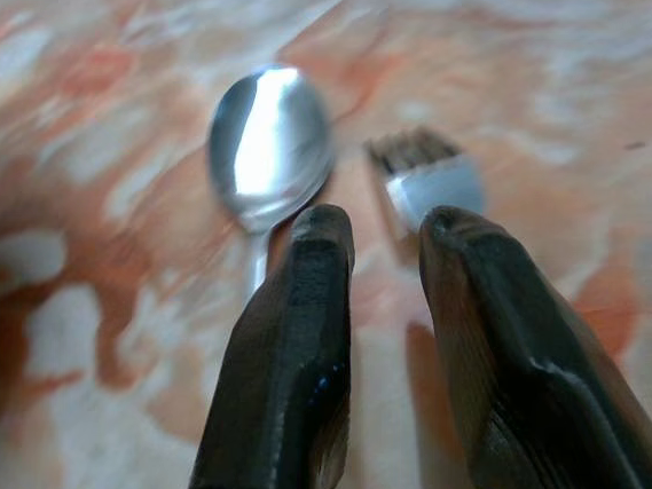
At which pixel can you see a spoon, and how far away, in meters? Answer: [268, 137], 0.13 metres
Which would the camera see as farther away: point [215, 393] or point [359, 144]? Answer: point [359, 144]
